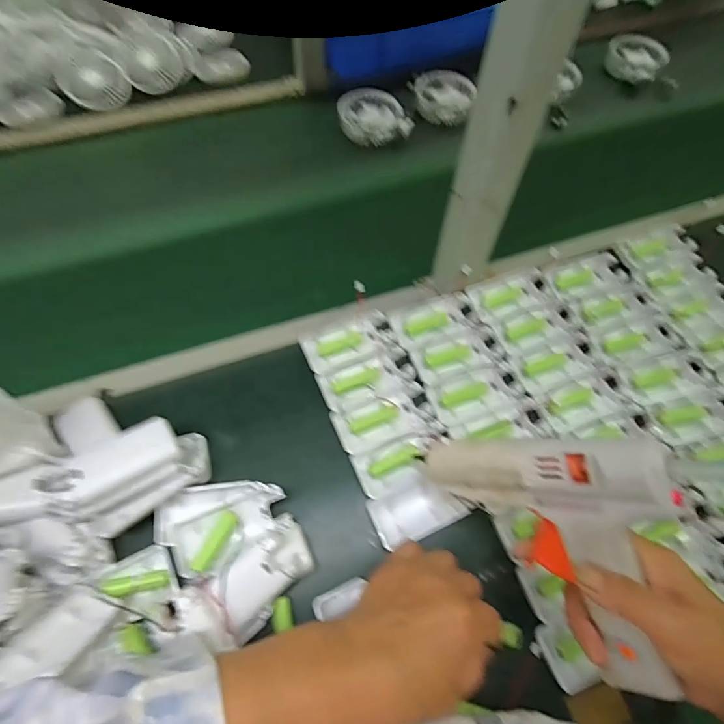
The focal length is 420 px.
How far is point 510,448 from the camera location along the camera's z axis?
1.012ft

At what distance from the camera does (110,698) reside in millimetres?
205

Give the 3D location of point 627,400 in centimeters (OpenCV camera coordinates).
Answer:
(26.8, 3.9, 42.2)

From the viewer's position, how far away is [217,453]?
1.339ft

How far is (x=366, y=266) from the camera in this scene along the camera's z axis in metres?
0.68

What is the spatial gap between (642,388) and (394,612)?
35.2cm

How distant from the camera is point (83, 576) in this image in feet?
1.12

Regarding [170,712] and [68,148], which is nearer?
[170,712]

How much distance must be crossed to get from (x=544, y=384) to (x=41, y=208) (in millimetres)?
727

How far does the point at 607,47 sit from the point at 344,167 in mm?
450

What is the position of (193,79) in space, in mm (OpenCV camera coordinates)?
(-269, -452, 668)

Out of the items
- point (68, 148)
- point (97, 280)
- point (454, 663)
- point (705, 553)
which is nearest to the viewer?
point (454, 663)

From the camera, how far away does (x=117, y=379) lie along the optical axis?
439 millimetres

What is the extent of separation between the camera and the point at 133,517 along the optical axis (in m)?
0.36

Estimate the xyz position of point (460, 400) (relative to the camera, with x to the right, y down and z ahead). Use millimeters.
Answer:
(101, 39, 427)

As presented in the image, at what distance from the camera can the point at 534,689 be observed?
0.33 metres

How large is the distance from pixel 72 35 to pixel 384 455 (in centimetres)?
77.6

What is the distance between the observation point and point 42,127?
0.62 m

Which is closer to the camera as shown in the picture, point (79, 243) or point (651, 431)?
point (651, 431)

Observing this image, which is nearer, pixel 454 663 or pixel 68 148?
pixel 454 663

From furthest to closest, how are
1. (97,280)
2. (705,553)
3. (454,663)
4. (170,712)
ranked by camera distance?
1. (97,280)
2. (705,553)
3. (454,663)
4. (170,712)

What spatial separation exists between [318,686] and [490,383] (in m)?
0.30

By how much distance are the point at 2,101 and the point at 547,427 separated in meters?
0.87
